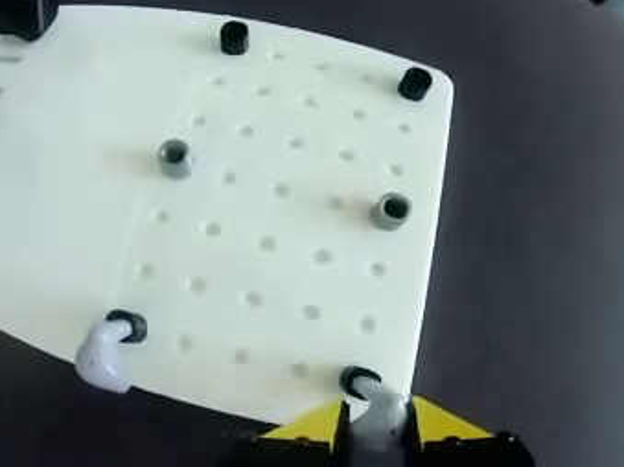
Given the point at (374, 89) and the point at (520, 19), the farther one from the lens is the point at (520, 19).
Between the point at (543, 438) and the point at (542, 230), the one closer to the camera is the point at (543, 438).
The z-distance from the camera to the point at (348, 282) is 5 in.
